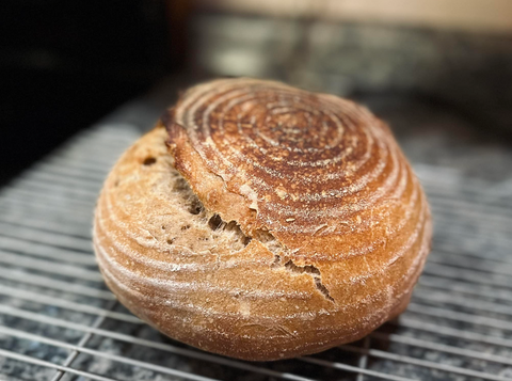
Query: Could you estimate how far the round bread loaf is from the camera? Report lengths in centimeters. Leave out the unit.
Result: 38.7
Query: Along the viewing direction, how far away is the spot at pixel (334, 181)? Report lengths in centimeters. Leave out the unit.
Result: 40.9
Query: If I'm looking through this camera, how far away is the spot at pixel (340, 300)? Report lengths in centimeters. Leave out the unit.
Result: 38.8
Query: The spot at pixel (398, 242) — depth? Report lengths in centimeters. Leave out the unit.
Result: 41.2
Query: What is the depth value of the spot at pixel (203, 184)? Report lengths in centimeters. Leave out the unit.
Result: 40.2
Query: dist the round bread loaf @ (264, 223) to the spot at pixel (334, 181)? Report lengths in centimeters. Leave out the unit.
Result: 5.5
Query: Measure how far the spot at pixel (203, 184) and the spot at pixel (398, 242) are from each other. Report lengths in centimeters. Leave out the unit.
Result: 12.7
